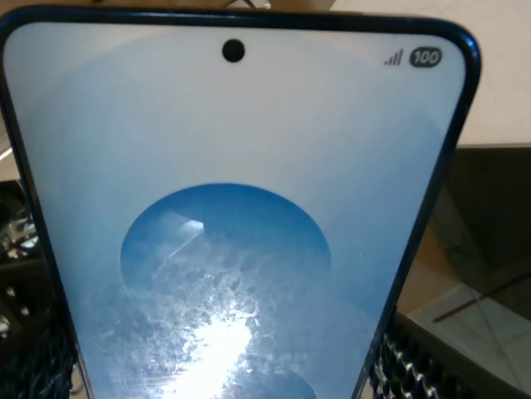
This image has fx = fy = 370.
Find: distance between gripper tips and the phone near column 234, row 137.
~0.054m

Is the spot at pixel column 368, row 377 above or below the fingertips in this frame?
below

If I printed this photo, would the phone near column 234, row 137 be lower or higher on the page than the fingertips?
higher

